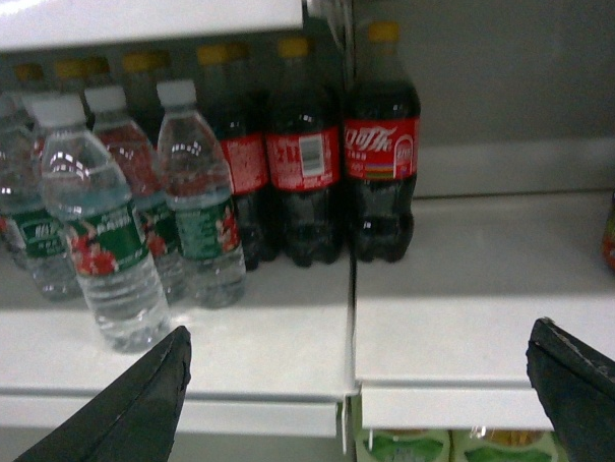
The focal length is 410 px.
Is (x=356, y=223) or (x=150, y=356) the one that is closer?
(x=150, y=356)

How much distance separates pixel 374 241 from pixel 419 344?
0.141 metres

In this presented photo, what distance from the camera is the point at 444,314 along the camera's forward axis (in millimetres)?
374

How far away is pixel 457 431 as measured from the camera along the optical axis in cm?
38.9

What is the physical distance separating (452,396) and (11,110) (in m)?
0.480

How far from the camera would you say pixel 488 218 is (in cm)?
54.3

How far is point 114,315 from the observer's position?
1.159ft

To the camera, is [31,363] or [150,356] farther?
[31,363]

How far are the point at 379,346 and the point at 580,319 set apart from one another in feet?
0.601

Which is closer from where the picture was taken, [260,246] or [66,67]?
[66,67]

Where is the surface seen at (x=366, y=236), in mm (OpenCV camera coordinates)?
(66, 7, 452)

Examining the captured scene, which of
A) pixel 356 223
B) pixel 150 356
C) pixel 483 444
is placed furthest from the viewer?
pixel 356 223

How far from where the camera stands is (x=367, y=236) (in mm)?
451

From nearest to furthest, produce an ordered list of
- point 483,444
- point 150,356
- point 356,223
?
point 150,356, point 483,444, point 356,223

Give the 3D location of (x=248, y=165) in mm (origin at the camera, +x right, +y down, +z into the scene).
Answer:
(-62, -69, 436)

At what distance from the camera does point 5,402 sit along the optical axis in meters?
0.353

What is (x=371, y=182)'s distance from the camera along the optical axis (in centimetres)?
42.0

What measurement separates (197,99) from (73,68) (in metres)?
0.112

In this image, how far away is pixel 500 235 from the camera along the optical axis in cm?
50.0

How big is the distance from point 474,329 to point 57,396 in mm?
370

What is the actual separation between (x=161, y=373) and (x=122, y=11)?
0.187 m

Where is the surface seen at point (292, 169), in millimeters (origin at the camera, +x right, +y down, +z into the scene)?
(-15, -62, 421)

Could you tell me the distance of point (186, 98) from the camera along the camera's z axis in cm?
36.0
